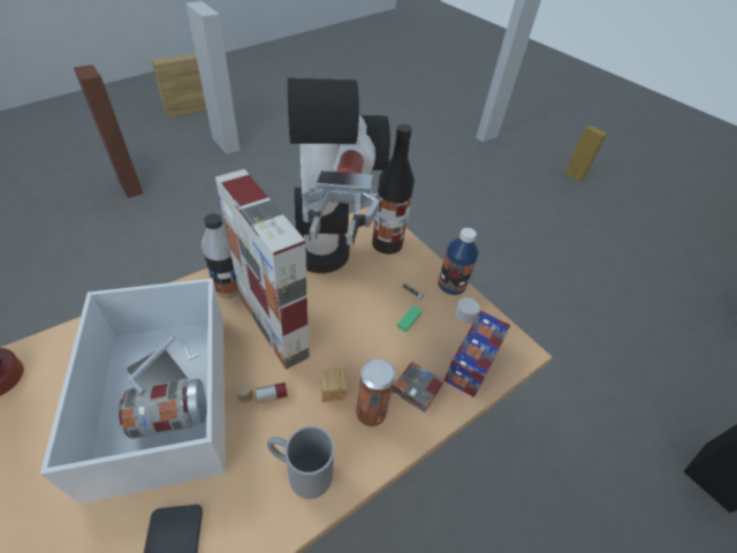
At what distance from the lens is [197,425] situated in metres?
0.703

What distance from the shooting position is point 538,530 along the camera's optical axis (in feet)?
4.500

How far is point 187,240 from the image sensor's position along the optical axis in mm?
2153

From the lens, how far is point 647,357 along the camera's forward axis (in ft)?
6.158

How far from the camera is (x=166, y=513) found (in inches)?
23.98

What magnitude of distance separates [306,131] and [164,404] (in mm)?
466

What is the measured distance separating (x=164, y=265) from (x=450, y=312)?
5.216 feet

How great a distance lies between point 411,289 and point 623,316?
1567 millimetres

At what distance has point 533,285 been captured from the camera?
2.128 metres

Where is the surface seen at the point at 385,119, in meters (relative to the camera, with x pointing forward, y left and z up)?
(0.773, -0.030, 0.281)

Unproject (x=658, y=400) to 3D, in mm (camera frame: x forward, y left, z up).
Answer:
(1734, -1163, -497)

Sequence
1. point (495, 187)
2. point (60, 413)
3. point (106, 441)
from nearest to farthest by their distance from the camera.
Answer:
point (60, 413) → point (106, 441) → point (495, 187)

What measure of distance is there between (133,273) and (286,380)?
5.021 ft

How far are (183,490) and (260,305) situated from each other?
30.3 centimetres

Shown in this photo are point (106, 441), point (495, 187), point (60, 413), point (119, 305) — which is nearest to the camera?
point (60, 413)

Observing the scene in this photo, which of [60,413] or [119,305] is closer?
[60,413]

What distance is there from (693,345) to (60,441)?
2326 millimetres

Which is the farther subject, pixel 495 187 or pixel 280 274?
pixel 495 187

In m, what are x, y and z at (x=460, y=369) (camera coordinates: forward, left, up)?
(0.752, -0.159, -0.161)

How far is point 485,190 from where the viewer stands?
104.80 inches

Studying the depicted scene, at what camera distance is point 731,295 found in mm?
2190

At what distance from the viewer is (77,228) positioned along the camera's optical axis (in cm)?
214.8

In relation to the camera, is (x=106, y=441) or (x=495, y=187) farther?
(x=495, y=187)
